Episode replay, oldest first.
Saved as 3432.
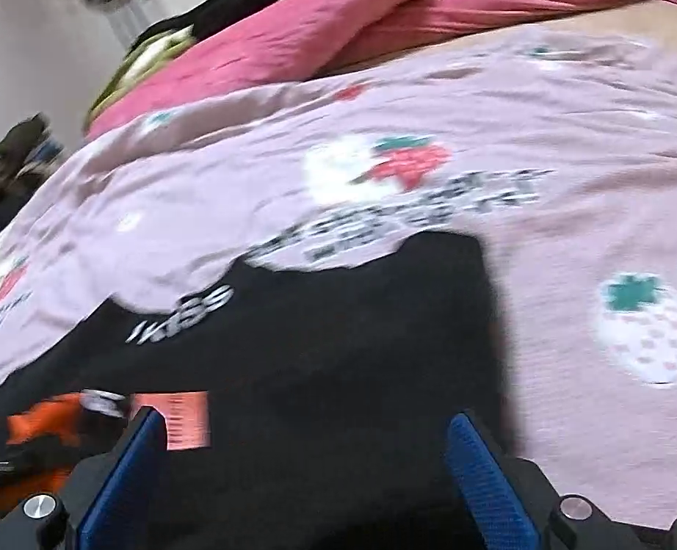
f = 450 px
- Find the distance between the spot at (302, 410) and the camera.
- 22.4 cm
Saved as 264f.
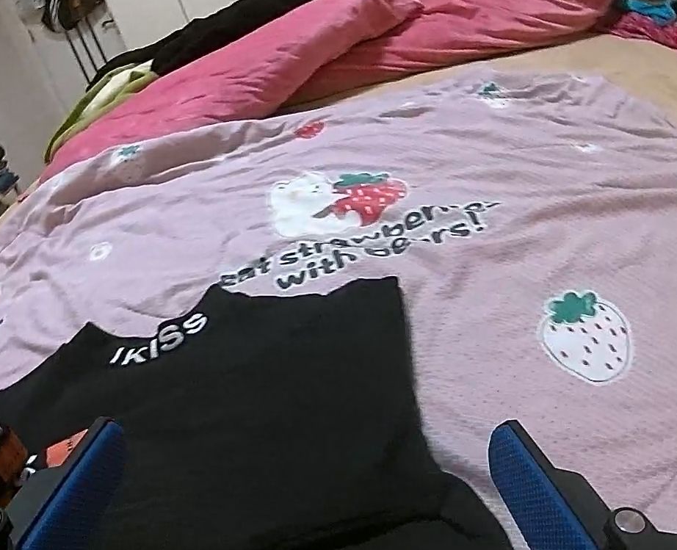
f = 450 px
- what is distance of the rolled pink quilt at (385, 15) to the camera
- 83.3 cm
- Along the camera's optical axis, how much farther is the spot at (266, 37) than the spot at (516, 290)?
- 49.5 cm
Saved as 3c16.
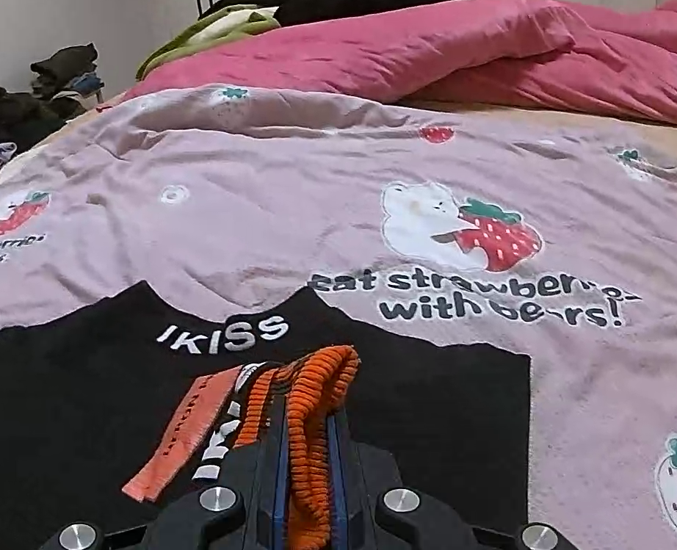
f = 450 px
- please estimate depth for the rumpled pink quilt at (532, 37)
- 72.8 cm
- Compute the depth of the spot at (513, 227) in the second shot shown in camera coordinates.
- 34.0 cm
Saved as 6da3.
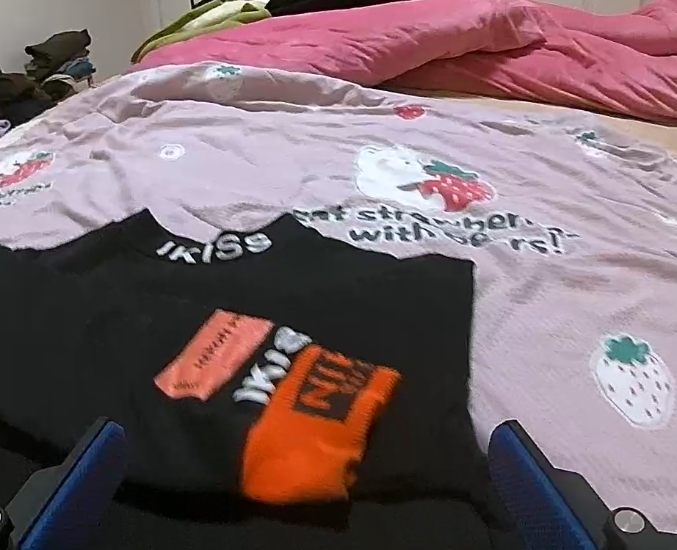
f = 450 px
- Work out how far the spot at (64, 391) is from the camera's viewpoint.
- 20.7 cm
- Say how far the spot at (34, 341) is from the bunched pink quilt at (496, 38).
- 93.6 cm
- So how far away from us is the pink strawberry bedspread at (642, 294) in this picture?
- 29.2 cm
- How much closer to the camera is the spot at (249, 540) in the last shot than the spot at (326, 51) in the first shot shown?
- 56.5 cm
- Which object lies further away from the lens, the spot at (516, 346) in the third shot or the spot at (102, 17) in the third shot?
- the spot at (102, 17) in the third shot
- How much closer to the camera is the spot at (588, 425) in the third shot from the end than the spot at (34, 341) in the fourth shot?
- 3.9 cm
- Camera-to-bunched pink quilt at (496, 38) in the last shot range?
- 80.3 cm
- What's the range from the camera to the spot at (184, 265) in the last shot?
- 33.0 cm
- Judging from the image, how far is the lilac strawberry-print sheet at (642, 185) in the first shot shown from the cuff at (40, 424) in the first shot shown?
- 41.2 cm
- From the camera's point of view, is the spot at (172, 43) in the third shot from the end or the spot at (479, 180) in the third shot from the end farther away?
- the spot at (172, 43) in the third shot from the end
